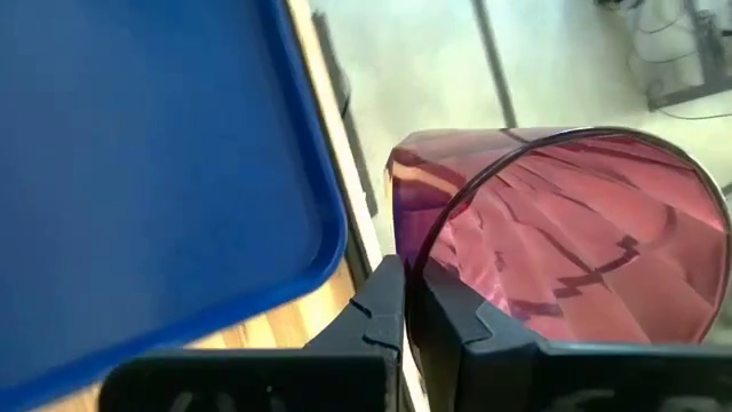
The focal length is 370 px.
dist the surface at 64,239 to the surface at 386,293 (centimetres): 33.3
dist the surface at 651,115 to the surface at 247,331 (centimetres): 304.4
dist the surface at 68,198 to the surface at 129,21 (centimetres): 16.3
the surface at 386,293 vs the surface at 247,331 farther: surface at 247,331
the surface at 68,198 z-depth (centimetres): 29.9
